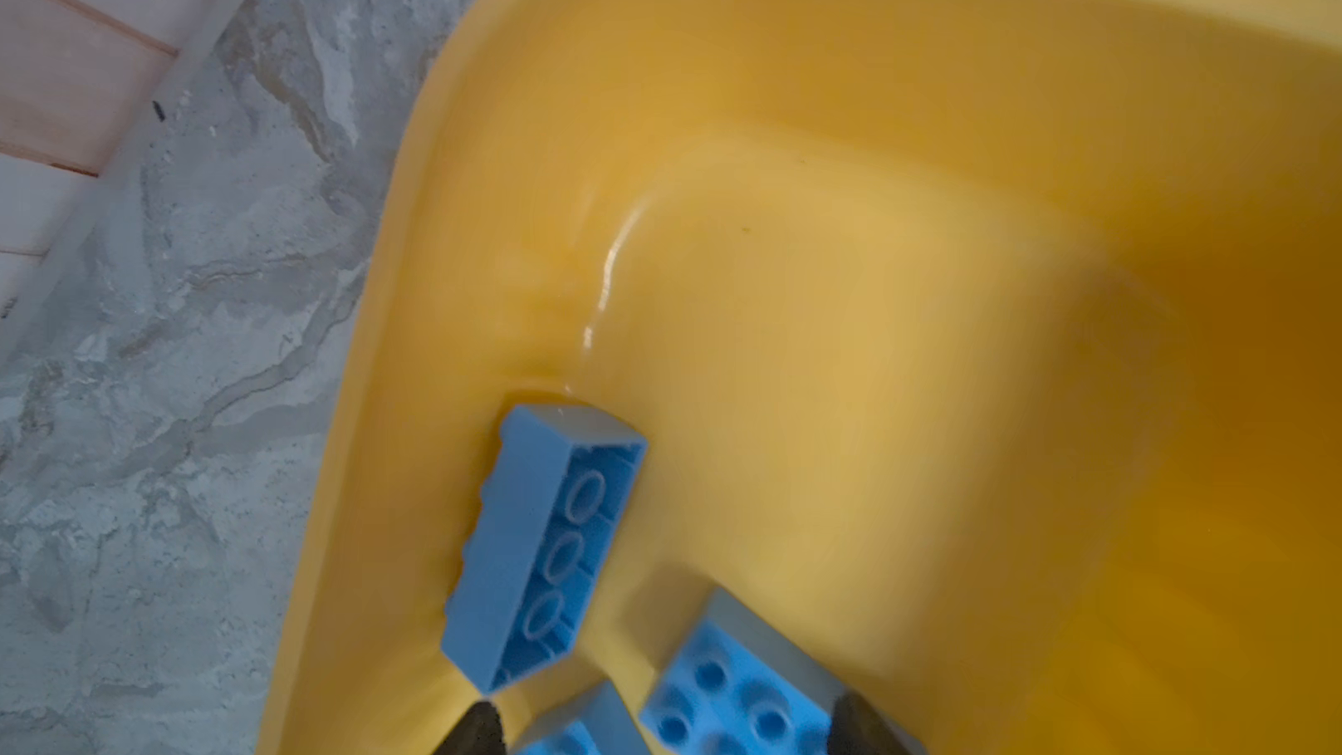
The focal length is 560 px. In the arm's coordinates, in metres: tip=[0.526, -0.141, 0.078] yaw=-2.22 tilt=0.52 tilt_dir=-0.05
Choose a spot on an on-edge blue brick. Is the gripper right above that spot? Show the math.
On-edge blue brick: pixel (739, 708)
Where the gripper would land: (705, 642)
Offset right in the image ≈ 0.007 m
Offset up in the image ≈ -0.014 m
Image right, in the arm's axes = (cos(yaw), sin(yaw)) = (cos(-2.22), sin(-2.22)) = (-0.605, -0.797)
Image up, in the arm's axes = (-sin(yaw), cos(yaw)) = (0.797, -0.605)
Move = offset right · image right + offset up · image up = 0.007 · (-0.605, -0.797) + (-0.014) · (0.797, -0.605) = (-0.015, 0.003) m
New position = tip + move = (0.526, -0.141) + (-0.015, 0.003) = (0.511, -0.138) m
Distance to move = √((-0.015)² + 0.003²) = 0.015 m
Lined up (within 0.02 m)? 0.015 < 0.02, so yes
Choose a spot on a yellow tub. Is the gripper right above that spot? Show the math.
Yellow tub: pixel (982, 217)
Where the gripper would land: (705, 642)
Offset right in the image ≈ 0.057 m
Offset up in the image ≈ 0.089 m
Image right, in the arm's axes = (cos(yaw), sin(yaw)) = (cos(-2.22), sin(-2.22)) = (-0.605, -0.797)
Image up, in the arm's axes = (-sin(yaw), cos(yaw)) = (0.797, -0.605)
Move = offset right · image right + offset up · image up = 0.057 · (-0.605, -0.797) + 0.089 · (0.797, -0.605) = (0.036, -0.099) m
New position = tip + move = (0.526, -0.141) + (0.036, -0.099) = (0.562, -0.240) m
Distance to move = √(0.036² + (-0.099)²) = 0.105 m
Lined up (within 0.02 m)? 0.105 ≥ 0.02, so no
